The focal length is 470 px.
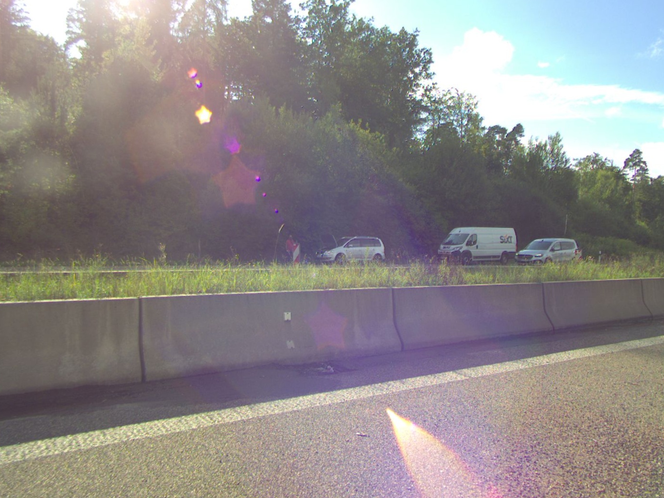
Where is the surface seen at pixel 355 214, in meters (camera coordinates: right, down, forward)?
(1.57, -2.31, 32.83)

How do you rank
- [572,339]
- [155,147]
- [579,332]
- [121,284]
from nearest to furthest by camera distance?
[121,284] < [572,339] < [579,332] < [155,147]

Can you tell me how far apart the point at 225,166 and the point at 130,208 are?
6.57m

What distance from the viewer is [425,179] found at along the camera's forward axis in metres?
38.9

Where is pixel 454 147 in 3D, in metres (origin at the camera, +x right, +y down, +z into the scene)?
(9.88, -7.99, 39.07)

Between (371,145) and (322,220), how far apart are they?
26.4 feet

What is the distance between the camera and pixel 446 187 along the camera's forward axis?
3794 cm

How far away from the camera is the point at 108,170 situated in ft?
83.0

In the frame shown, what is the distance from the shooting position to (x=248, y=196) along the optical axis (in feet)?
87.0

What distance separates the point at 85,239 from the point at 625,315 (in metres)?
23.2

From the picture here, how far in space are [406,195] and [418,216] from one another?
2636mm

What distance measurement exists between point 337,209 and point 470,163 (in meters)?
14.7

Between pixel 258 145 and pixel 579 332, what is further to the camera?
pixel 258 145

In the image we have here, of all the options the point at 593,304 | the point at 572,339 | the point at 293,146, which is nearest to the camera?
the point at 572,339

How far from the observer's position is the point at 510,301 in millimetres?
8291

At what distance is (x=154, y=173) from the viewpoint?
27.0 m

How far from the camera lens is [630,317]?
10.2 m

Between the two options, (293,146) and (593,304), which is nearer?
(593,304)

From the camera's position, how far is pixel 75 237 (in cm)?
2368

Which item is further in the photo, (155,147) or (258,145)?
(258,145)

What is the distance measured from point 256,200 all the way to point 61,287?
24.5 meters

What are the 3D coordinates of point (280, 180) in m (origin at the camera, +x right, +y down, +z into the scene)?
(-3.38, -4.32, 30.44)

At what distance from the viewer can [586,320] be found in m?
9.36
